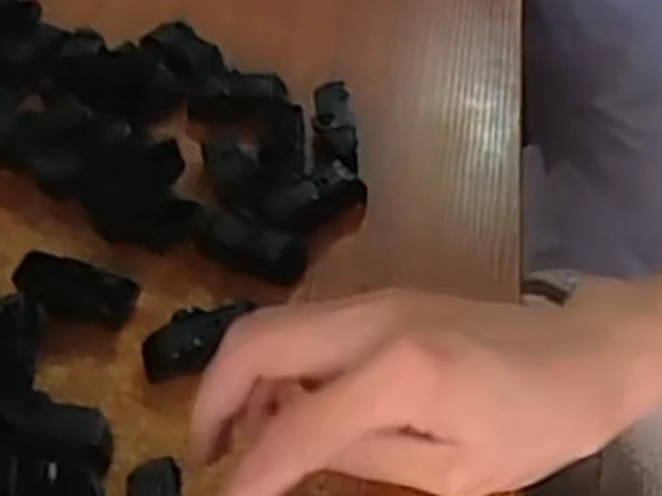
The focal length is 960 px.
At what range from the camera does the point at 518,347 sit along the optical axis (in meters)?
0.282

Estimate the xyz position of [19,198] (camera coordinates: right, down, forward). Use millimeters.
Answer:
(-135, -22, 442)

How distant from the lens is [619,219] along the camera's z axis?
0.800 metres

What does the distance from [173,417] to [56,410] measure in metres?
0.041

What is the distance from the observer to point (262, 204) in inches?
16.05

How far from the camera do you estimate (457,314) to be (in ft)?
0.938

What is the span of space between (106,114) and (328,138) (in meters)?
0.101

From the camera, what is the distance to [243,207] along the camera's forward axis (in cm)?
40.7

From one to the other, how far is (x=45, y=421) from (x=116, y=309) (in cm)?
5.8

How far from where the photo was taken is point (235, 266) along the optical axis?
1.316 feet

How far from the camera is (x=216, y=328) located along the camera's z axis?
370 mm

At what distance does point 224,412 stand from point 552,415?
99mm

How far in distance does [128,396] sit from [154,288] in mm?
49

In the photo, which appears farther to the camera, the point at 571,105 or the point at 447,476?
the point at 571,105

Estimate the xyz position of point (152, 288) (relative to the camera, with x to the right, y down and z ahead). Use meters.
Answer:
(-0.071, 0.016, 0.406)

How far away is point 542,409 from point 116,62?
0.908 feet

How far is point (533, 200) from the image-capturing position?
2.554 feet

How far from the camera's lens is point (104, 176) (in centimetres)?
42.9

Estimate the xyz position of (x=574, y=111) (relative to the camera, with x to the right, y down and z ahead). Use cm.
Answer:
(19.6, -11.0, 74.9)
